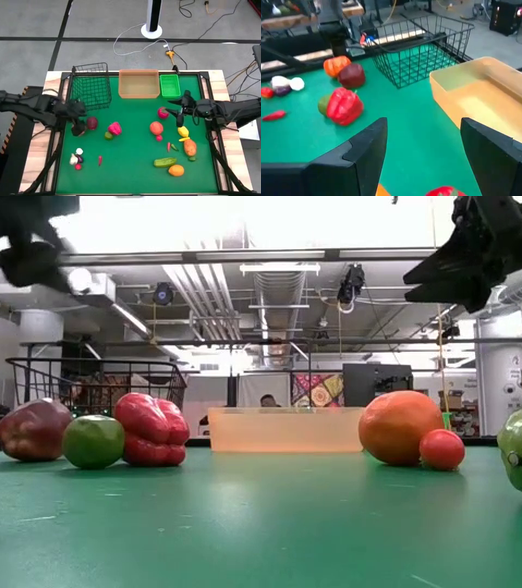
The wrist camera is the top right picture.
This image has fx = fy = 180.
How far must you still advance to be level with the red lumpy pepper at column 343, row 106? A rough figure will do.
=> Looks like 10 inches.
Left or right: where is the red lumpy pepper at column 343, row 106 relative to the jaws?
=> Hmm, left.
